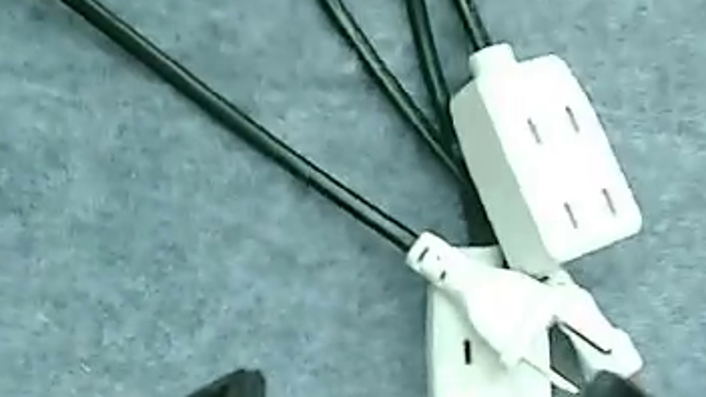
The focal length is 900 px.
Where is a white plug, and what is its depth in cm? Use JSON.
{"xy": [542, 165], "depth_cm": 21.6}
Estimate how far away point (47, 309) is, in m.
0.247
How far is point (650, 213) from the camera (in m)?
0.247
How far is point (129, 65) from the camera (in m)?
0.238
